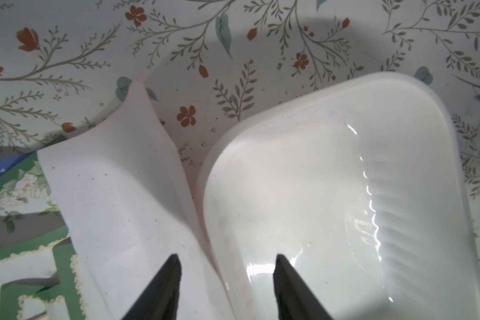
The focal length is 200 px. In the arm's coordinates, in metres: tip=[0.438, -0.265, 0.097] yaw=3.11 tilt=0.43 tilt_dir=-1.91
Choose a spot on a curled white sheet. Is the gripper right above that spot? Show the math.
Curled white sheet: pixel (115, 175)
Where the gripper would land: (213, 208)
Offset right in the picture ≈ -0.079 m
Offset up in the picture ≈ 0.031 m
Picture right, in the arm's axes = (cos(yaw), sin(yaw)) = (cos(3.11), sin(3.11)) = (-1.000, 0.032)
Picture up, in the arm's axes = (-sin(yaw), cos(yaw)) = (-0.032, -1.000)
Move = offset right × picture right + offset up × picture up = -0.079 × (-1.000, 0.032) + 0.031 × (-0.032, -1.000) = (0.078, -0.034) m
Goal = tip + move = (0.438, -0.265) + (0.078, -0.034) = (0.516, -0.299) m
Length of the move = √(0.078² + (-0.034)²) = 0.085 m
Lined up (within 0.02 m)? 0.085 ≥ 0.02, so no
